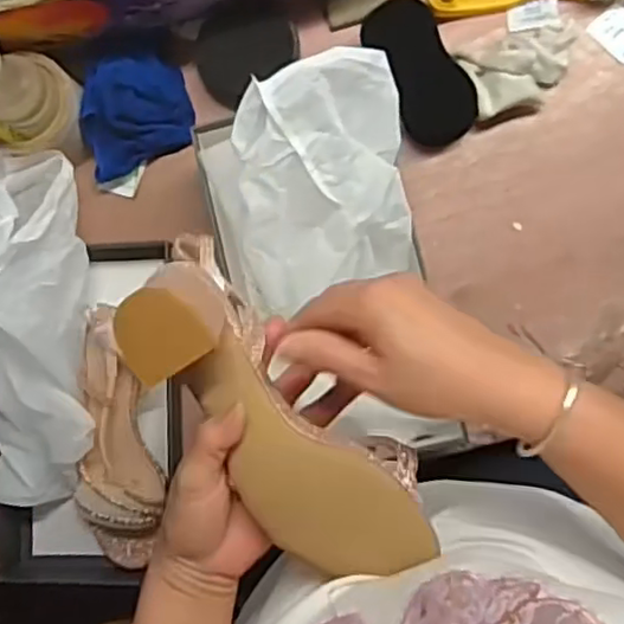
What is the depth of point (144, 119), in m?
0.652
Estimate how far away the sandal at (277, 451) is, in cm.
43.4
